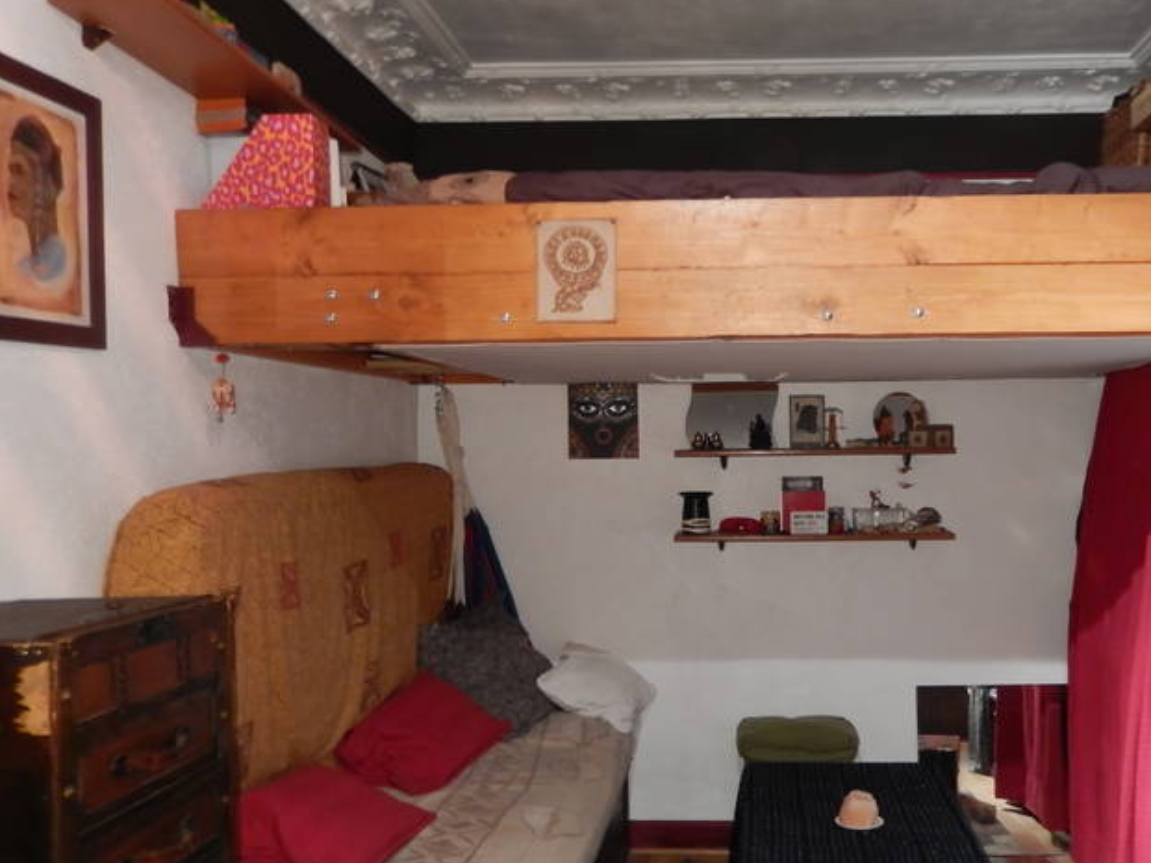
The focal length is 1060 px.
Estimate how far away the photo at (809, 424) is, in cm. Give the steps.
Endpoints: (806, 394), (806, 447)
Actual size ≈ 18.4 cm
Size in pixels = 447 - 394 = 53 px
Distance from the camera = focal length * actual size / size in pixels = 1060 * 18.4 / 53 = 368.0 cm
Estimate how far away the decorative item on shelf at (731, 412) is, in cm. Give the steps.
Endpoints: (685, 416), (774, 416)
Actual size ≈ 30.6 cm
Size in pixels = 774 - 685 = 89 px
Distance from the camera = focal length * actual size / size in pixels = 1060 * 30.6 / 89 = 364.4 cm
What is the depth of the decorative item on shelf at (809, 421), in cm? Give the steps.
Endpoints: (807, 394), (807, 448)
Actual size ≈ 18.6 cm
Size in pixels = 448 - 394 = 54 px
Distance from the camera = focal length * actual size / size in pixels = 1060 * 18.6 / 54 = 365.1 cm
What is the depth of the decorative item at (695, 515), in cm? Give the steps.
Endpoints: (696, 490), (696, 535)
Actual size ≈ 15.9 cm
Size in pixels = 535 - 490 = 45 px
Distance from the camera = focal length * actual size / size in pixels = 1060 * 15.9 / 45 = 374.5 cm
